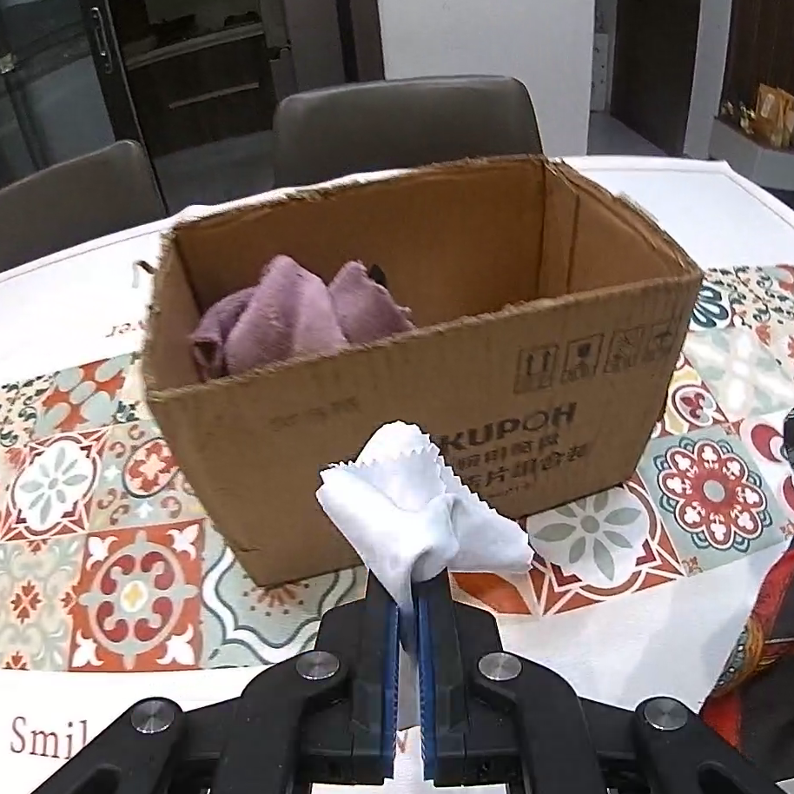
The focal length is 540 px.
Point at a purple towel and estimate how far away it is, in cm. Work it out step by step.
Pixel: (289, 313)
Endpoints: (195, 329), (381, 286)
Size in pixels = √((381 - 195)² + (329 - 286)²) = 191 px
Real size ≈ 9.8 cm
Distance from the camera = focal length · real size / size in pixels = 540 · 9.8 / 191 = 27.7 cm
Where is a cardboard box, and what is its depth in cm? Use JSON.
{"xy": [482, 261], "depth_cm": 33.8}
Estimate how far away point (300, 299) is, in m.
0.275
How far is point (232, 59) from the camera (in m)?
2.590
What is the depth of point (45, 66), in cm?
103.2
